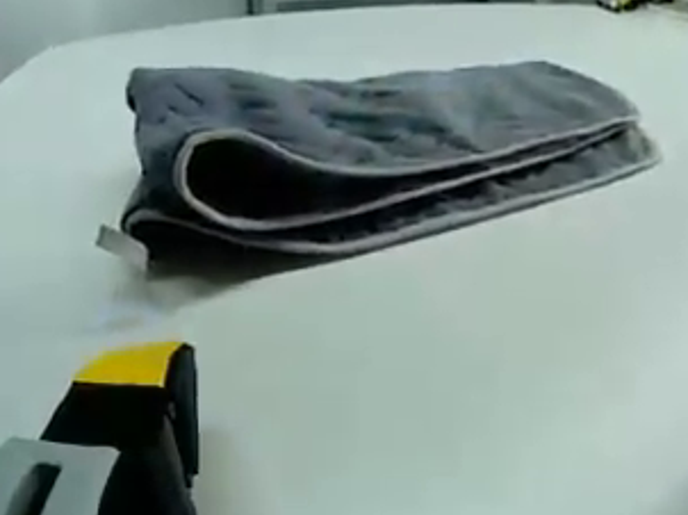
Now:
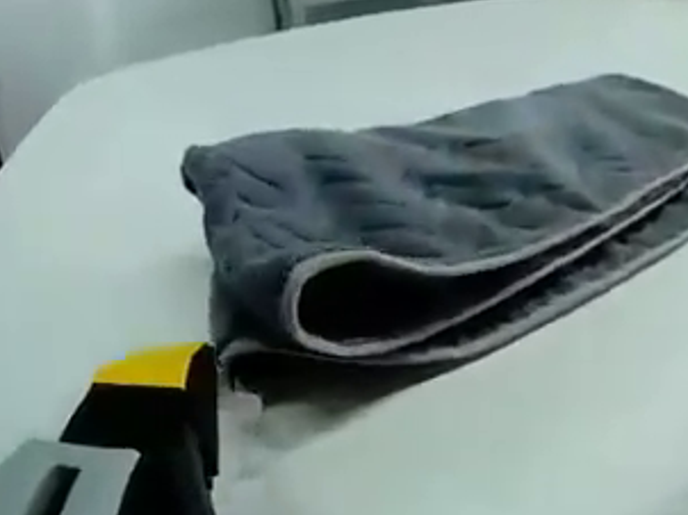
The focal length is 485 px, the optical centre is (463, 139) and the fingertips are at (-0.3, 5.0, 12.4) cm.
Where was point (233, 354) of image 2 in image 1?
[135, 221]
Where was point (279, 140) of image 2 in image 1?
[212, 73]
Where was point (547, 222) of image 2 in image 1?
[427, 154]
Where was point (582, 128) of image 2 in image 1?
[490, 96]
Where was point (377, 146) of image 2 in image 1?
[295, 87]
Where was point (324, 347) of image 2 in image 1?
[210, 214]
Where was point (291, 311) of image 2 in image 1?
[181, 173]
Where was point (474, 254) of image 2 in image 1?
[352, 163]
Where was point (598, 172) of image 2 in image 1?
[492, 127]
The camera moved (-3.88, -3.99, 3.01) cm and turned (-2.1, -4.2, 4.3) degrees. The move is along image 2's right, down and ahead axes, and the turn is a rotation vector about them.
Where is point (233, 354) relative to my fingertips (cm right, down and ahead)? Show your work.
Match in image 1: (135, 221)
Lens distortion: too large to triangulate
Depth ≈ 14.9 cm
Right of the camera ≈ -8.3 cm
Down from the camera ≈ 7.8 cm
From the fingertips = (right, down, depth) - fingertips = (-8.3, 7.8, 14.9) - (-0.3, 5.0, 12.4) = (-8.0, 2.8, 2.5) cm
Between the fingers? no
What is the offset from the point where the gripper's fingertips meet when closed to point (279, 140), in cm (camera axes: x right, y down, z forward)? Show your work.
Match in image 1: (212, 73)
Lens distortion: too large to triangulate
Depth ≈ 24.0 cm
Right of the camera ≈ -9.6 cm
Down from the camera ≈ 0.0 cm
From the fingertips = (right, down, depth) - fingertips = (-9.6, 0.0, 24.0) - (-0.3, 5.0, 12.4) = (-9.3, -5.0, 11.6) cm
Between the fingers? no
